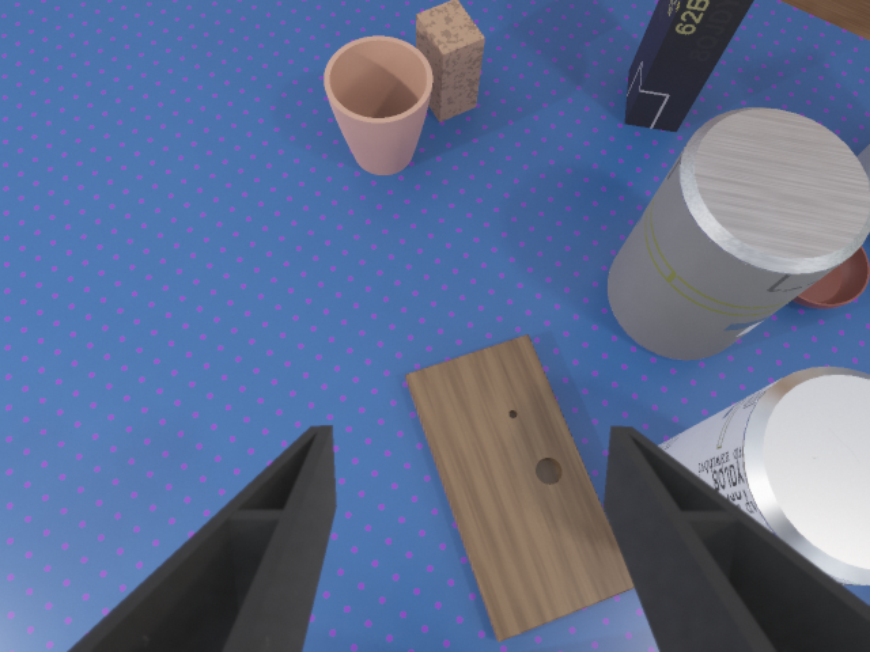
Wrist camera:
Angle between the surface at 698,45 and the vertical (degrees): 0
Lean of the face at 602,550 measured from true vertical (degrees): 90
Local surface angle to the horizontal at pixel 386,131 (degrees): 83
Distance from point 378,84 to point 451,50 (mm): 45
